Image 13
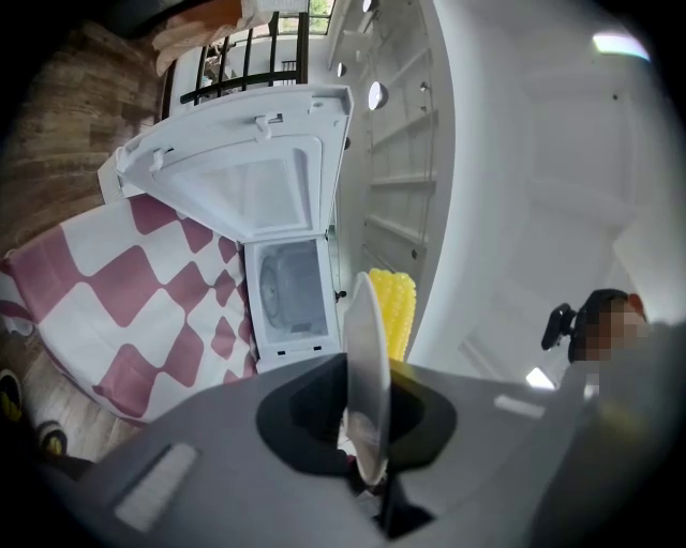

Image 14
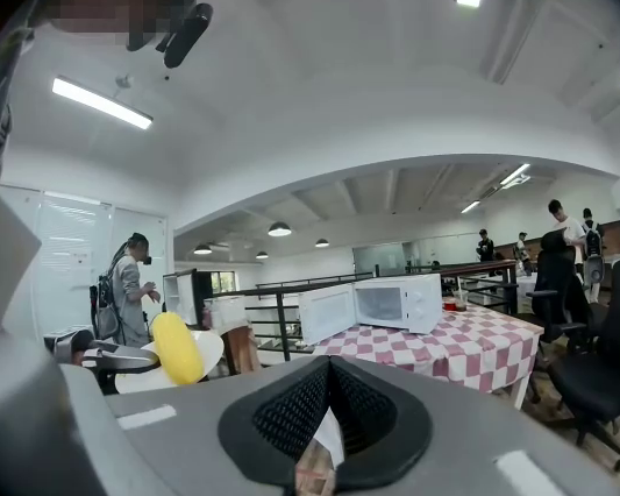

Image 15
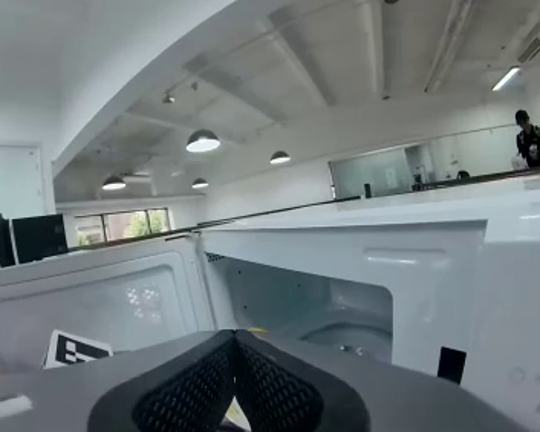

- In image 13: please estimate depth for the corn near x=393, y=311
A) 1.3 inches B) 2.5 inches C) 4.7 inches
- C
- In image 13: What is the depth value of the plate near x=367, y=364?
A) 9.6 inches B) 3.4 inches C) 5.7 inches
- B
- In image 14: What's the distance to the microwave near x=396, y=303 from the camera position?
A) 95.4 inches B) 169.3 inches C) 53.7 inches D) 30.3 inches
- D
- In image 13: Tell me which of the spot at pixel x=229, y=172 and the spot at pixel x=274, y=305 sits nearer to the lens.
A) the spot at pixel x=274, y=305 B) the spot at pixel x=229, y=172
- B
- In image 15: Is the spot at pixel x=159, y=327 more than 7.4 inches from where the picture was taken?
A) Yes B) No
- A
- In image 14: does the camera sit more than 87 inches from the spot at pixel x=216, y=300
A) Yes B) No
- B
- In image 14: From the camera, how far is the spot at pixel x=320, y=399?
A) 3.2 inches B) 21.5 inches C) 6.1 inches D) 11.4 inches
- A
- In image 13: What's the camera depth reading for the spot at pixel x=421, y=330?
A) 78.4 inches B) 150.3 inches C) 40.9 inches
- A
